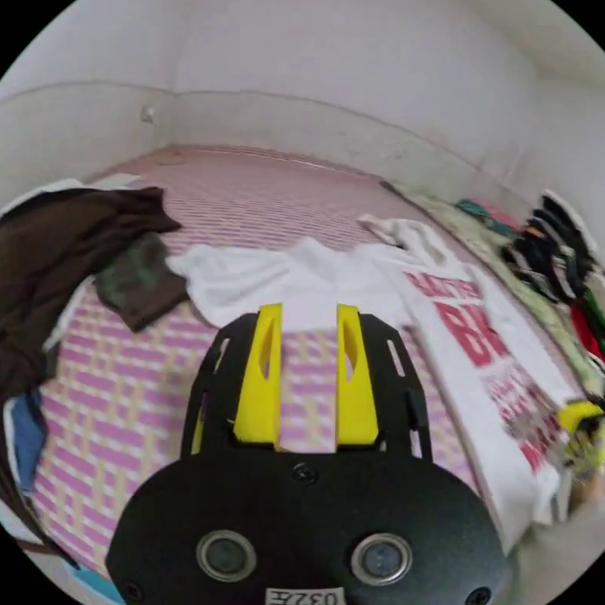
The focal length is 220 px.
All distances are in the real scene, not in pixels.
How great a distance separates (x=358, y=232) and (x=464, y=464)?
2.075 ft

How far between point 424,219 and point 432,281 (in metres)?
0.786

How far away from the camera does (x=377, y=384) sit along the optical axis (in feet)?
0.247

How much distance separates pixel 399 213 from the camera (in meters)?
0.960

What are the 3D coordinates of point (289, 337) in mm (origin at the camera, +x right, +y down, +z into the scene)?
(-17, 46, 281)

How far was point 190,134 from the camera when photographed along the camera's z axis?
1.293m

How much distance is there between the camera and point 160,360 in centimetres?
22.4

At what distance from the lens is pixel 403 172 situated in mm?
1565

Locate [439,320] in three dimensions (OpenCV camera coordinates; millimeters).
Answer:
(253, 33, 354)

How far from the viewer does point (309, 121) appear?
1322 mm

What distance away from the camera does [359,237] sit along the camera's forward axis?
0.619 meters

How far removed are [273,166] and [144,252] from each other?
1.104 meters

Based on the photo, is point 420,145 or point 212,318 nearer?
point 212,318

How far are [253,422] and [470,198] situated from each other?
2.513 m

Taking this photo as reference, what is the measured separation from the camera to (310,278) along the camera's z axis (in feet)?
1.249

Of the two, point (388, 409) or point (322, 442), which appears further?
point (322, 442)

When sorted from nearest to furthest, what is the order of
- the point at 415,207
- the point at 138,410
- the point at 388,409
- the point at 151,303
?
the point at 388,409 < the point at 138,410 < the point at 151,303 < the point at 415,207

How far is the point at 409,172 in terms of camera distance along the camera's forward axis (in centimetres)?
155.9

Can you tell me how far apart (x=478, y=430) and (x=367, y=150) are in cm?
191.2

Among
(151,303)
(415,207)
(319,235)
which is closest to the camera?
(151,303)

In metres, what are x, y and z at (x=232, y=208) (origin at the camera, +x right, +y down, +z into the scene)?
(-0.213, -0.281, 0.607)

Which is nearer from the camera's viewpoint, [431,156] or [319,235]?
[319,235]

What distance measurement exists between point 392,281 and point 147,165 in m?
1.409
